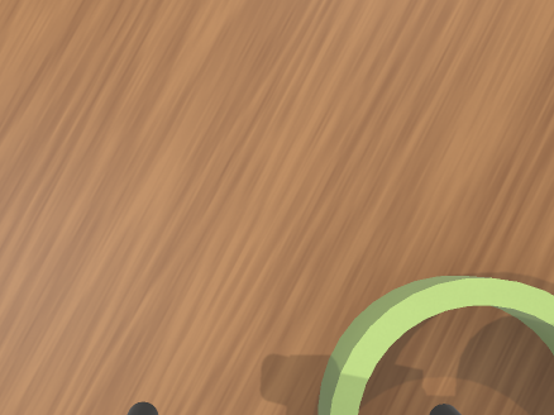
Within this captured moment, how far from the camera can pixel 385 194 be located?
209mm

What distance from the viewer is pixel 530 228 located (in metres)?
0.211

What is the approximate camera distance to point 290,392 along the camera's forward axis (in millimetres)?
202

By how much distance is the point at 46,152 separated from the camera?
0.668 feet

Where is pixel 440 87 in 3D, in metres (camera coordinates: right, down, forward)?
(0.056, -0.041, 0.213)

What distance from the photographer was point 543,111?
0.215 metres

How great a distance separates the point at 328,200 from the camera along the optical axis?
0.208 metres

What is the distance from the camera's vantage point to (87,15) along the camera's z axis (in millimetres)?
208

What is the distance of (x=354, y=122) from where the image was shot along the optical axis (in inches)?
8.30

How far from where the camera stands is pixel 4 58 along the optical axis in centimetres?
20.5

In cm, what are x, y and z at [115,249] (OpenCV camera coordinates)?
(-5.4, 1.4, 20.2)

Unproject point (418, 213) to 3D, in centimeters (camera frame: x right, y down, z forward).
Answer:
(4.7, 0.2, 20.9)
